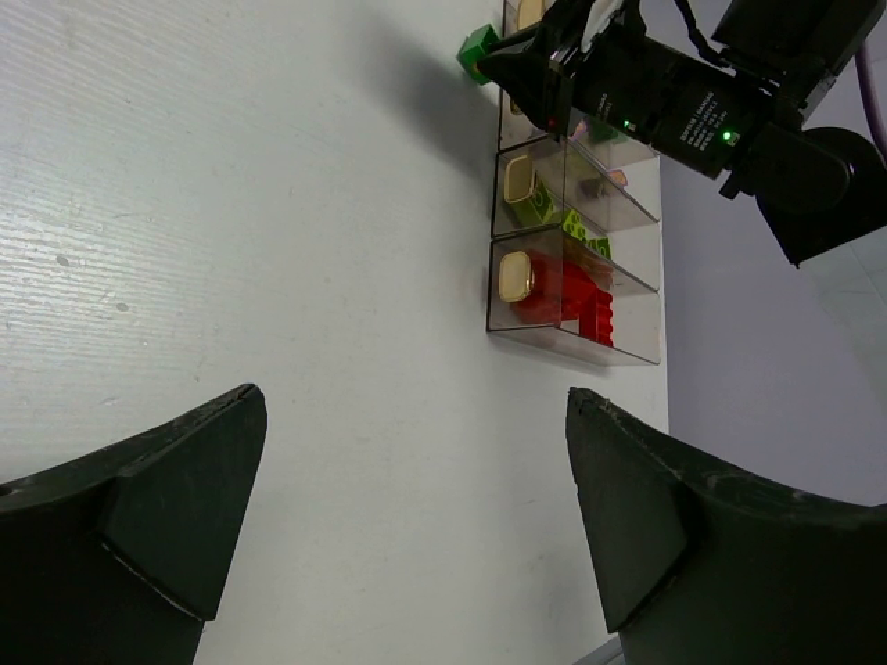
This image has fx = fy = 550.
**What's the sideways correction so the jaws line up with the small dark green lego near x=478, y=42? Report lengths in inches. Tell me briefly.**
Something like 1.5 inches to the right.

**Tell me the distance from the viewpoint to the small dark green lego near x=478, y=42. Report lengths in inches. Tell me briefly.**
16.8 inches or so.

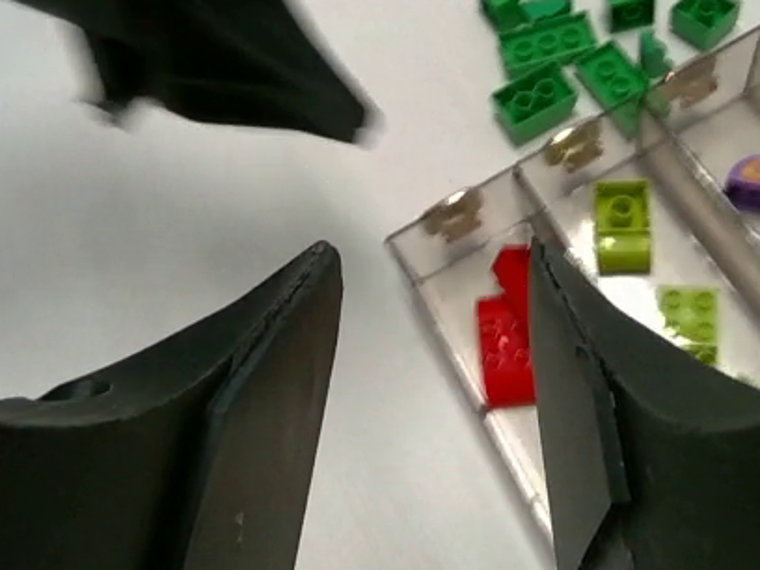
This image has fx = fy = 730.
**What's the sideways correction so the jaws line up with the small green plastic brick near x=706, y=13? Report lengths in inches. Tell me briefly.**
Something like 6.3 inches to the right.

**Tell me the distance from the viewpoint to the small green plastic brick near x=706, y=13. Report lengths in inches. Tell me briefly.**
18.3 inches or so.

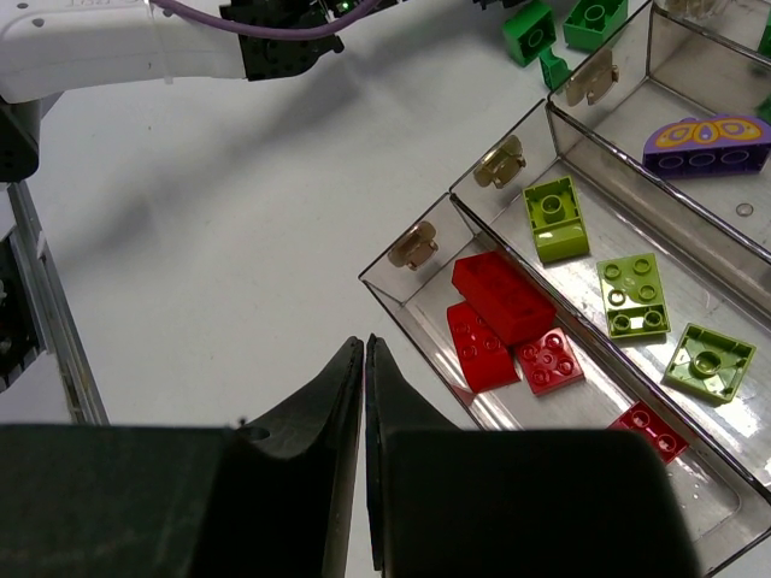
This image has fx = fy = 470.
**What's the sideways correction so the jaws line up with the small green brick near x=711, y=361? Report lengths in inches. Tell me briefly.**
Something like 7.2 inches to the right.

**Tell me the distance from the viewpoint to the small green brick near x=711, y=361. Report lengths in inches. Tell me briefly.**
10.0 inches or so.

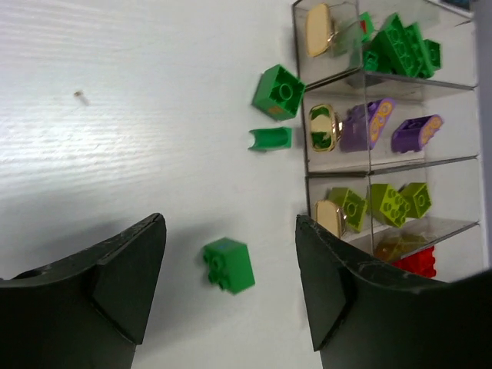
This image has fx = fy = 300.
**What's the sideways correction so the jaws line up with the small green brick near x=279, y=94? Report lengths in inches. Tell me briefly.**
Something like 1.4 inches to the right.

**Tell me the distance from the viewpoint to the small green brick near x=279, y=94. Report lengths in inches. Tell me briefly.**
9.4 inches or so.

